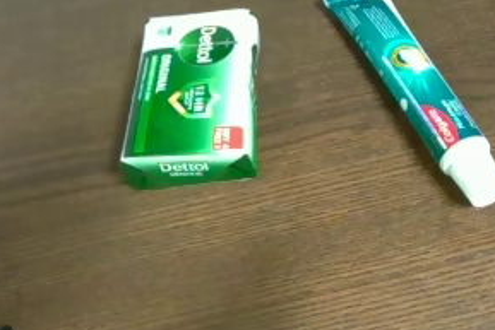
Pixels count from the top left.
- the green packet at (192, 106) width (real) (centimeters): 5.6
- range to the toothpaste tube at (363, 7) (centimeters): 29.3
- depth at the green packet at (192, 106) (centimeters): 24.6
